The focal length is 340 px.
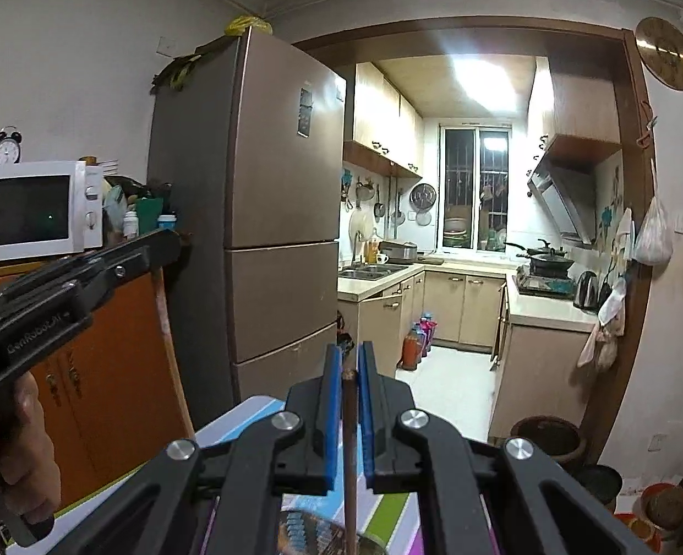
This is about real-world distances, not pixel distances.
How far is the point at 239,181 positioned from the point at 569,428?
175.9cm

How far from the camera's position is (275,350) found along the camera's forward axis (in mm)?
1113

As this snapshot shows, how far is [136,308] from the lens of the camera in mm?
901

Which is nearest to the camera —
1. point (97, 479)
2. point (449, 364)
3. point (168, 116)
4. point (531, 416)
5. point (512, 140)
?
point (97, 479)

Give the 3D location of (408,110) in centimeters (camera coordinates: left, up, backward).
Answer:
(-60.8, 152.9, -278.5)

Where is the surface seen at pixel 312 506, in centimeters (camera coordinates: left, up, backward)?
(5.2, -39.3, -48.2)

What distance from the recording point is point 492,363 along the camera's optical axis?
8.943 ft

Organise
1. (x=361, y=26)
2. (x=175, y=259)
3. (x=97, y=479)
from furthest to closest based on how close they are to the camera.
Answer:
(x=361, y=26), (x=97, y=479), (x=175, y=259)

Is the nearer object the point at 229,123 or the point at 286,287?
the point at 229,123

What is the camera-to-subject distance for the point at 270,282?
1061 millimetres

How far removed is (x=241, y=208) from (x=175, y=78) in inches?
26.49

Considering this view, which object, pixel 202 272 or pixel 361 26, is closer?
pixel 202 272

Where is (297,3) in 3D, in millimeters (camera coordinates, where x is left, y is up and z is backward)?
(257, 1521, -1406)

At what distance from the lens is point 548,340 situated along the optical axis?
4.518 feet

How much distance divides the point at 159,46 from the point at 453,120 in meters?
2.992

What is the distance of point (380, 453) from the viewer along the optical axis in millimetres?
72

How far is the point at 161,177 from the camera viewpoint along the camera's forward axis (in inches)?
44.49

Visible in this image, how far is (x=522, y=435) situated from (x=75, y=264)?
1.699m

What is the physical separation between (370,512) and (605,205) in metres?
1.963

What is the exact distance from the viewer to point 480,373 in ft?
8.393

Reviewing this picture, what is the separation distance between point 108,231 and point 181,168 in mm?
352

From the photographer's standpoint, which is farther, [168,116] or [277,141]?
[168,116]

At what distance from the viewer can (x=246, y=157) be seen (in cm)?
90.6
